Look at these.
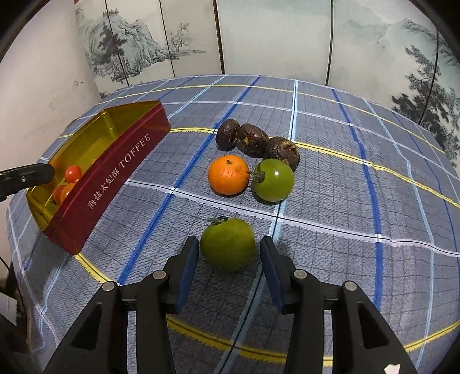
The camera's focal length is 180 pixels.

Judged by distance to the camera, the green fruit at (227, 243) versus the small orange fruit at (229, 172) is closer.
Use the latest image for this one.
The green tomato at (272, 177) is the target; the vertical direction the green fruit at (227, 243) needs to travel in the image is up.
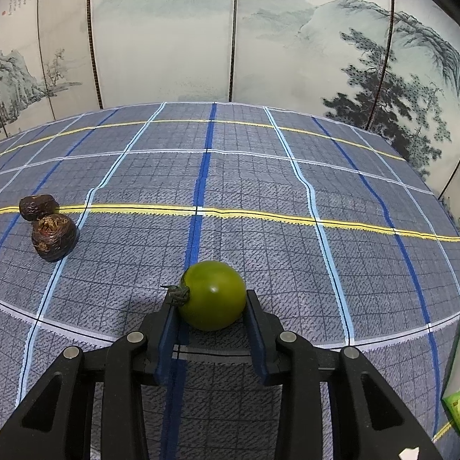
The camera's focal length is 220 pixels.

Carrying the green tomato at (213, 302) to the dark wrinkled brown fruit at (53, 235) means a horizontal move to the left in the frame.
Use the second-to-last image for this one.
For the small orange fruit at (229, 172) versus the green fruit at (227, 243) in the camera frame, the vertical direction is up.
